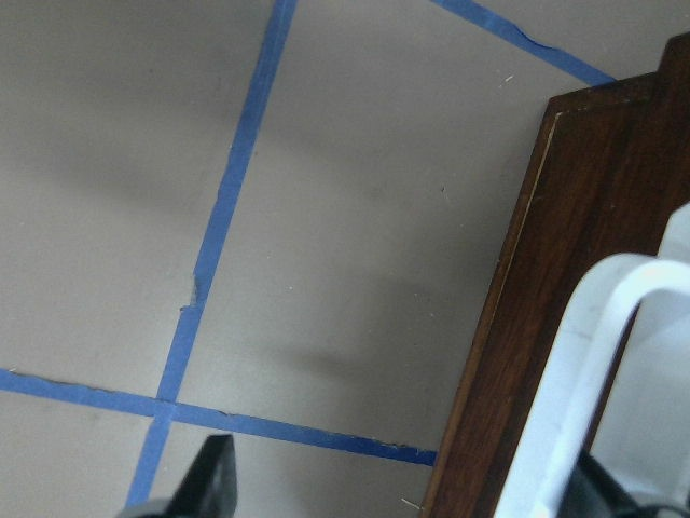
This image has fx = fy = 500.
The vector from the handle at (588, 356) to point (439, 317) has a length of 145 millimeters.
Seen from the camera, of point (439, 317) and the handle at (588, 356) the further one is point (439, 317).
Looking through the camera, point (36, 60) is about 213 millimeters away.
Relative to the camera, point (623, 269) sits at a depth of 148 millimeters.
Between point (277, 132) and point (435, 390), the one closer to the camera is point (277, 132).
